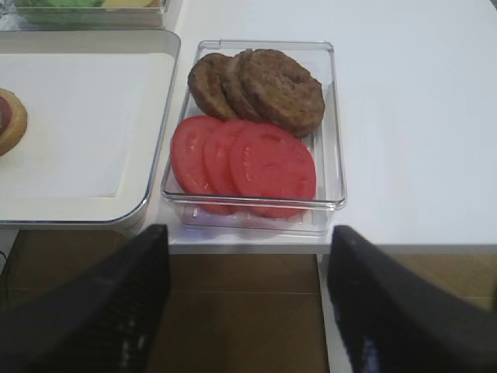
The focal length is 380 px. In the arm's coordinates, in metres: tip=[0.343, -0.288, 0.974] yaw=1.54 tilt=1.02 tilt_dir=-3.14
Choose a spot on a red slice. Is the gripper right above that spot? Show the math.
Red slice: pixel (272, 165)
Going straight down, the gripper lands at: (262, 357)
Offset right in the image: about 0.012 m
Offset up in the image: about 0.138 m
Image right, in the arm's axes = (cos(yaw), sin(yaw)) = (cos(1.54), sin(1.54)) = (0.031, 1.000)
Image up, in the arm's axes = (-sin(yaw), cos(yaw)) = (-1.000, 0.031)
Move = offset right * image right + offset up * image up = 0.012 * (0.031, 1.000) + 0.138 * (-1.000, 0.031) = (-0.138, 0.016) m
Goal = tip + move = (0.343, -0.288) + (-0.138, 0.016) = (0.205, -0.272) m
Distance to move = sqrt((-0.138)^2 + 0.016^2) = 0.139 m
Lined up (within 0.02 m)? 0.139 >= 0.02, so no
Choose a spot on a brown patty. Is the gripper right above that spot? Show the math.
Brown patty: pixel (204, 78)
Going straight down, the gripper lands at: (262, 357)
Offset right in the image: about -0.045 m
Offset up in the image: about 0.215 m
Image right, in the arm's axes = (cos(yaw), sin(yaw)) = (cos(1.54), sin(1.54)) = (0.031, 1.000)
Image up, in the arm's axes = (-sin(yaw), cos(yaw)) = (-1.000, 0.031)
Move = offset right * image right + offset up * image up = -0.045 * (0.031, 1.000) + 0.215 * (-1.000, 0.031) = (-0.216, -0.038) m
Goal = tip + move = (0.343, -0.288) + (-0.216, -0.038) = (0.127, -0.326) m
Distance to move = sqrt((-0.216)^2 + (-0.038)^2) = 0.219 m
Lined up (within 0.02 m)? 0.219 >= 0.02, so no
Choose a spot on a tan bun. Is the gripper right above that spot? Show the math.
Tan bun: pixel (14, 131)
Going straight down, the gripper lands at: (262, 357)
Offset right in the image: about -0.227 m
Offset up in the image: about 0.193 m
Image right, in the arm's axes = (cos(yaw), sin(yaw)) = (cos(1.54), sin(1.54)) = (0.031, 1.000)
Image up, in the arm's axes = (-sin(yaw), cos(yaw)) = (-1.000, 0.031)
Move = offset right * image right + offset up * image up = -0.227 * (0.031, 1.000) + 0.193 * (-1.000, 0.031) = (-0.200, -0.221) m
Goal = tip + move = (0.343, -0.288) + (-0.200, -0.221) = (0.143, -0.509) m
Distance to move = sqrt((-0.200)^2 + (-0.221)^2) = 0.298 m
Lined up (within 0.02 m)? 0.298 >= 0.02, so no
